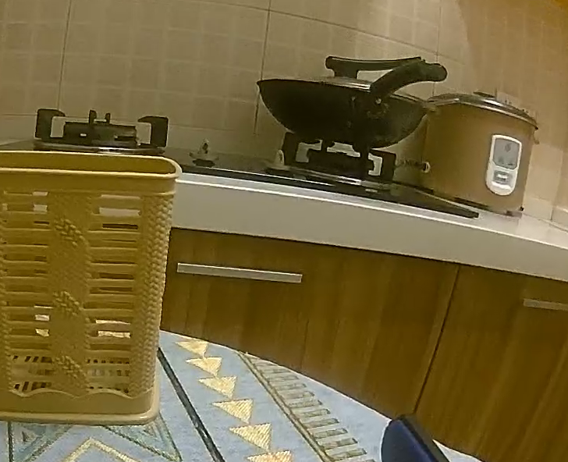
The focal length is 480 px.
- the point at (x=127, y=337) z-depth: 238 millimeters
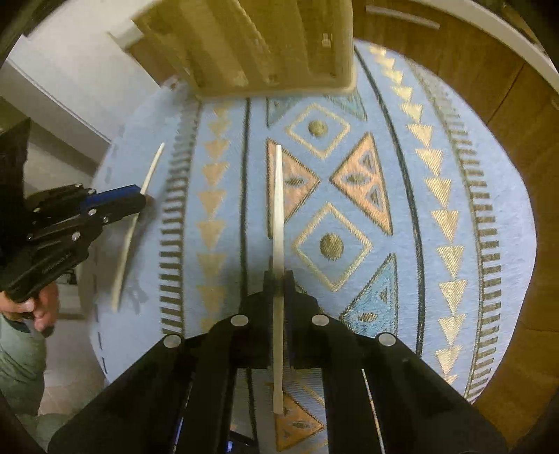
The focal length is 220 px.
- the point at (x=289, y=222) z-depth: 159 millimeters
